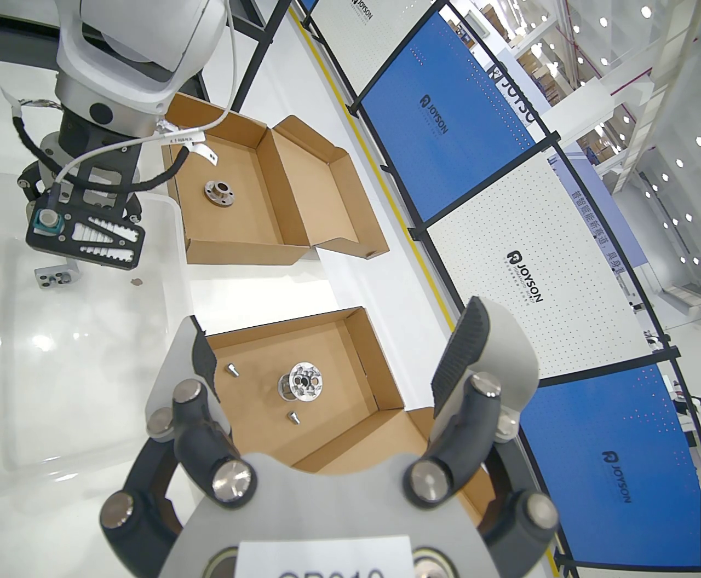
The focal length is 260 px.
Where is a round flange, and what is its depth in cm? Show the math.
Position in the image: (217, 191)
Opposite edges: (205, 194), (233, 194)
Apparent size = 233 − 205 = 28 px
True size ≈ 4.9 cm
Depth = focal length × true size / apparent size = 260 × 4.9 / 28 = 45.5 cm
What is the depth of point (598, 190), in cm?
183.3
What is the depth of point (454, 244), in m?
2.00
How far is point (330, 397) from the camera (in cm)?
46.3
